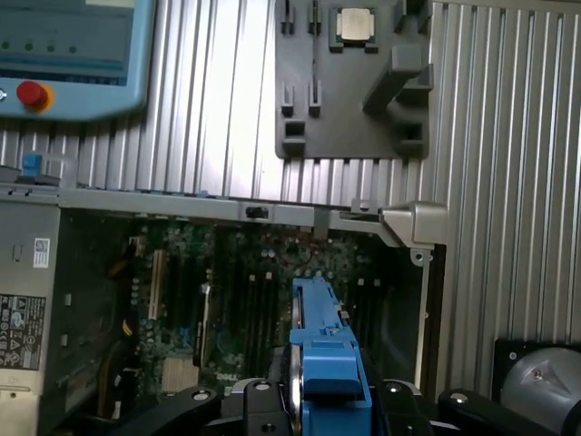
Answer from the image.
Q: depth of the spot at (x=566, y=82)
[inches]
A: 19.3 in or so.
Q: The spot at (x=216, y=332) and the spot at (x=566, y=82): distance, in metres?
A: Just about 0.583 m.
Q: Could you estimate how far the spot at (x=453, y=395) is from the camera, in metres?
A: It's 0.096 m away.
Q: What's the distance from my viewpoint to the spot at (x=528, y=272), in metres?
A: Estimated at 0.487 m.
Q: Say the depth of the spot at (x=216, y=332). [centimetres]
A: The spot at (x=216, y=332) sits about 45.3 cm away.
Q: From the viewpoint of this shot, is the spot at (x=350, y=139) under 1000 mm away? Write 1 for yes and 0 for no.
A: 1
